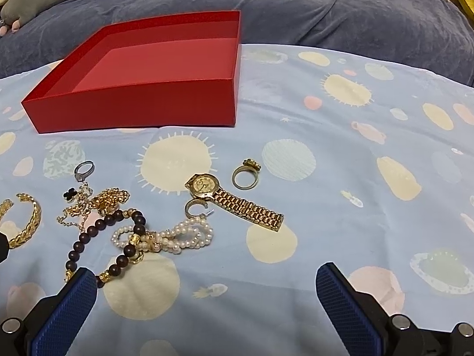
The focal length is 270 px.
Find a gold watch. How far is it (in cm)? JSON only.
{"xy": [204, 187], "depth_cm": 20.4}
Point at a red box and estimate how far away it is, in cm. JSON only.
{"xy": [165, 70], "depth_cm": 33.7}
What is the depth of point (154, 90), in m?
0.223
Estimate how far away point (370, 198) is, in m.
0.183
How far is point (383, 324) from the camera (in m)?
0.063
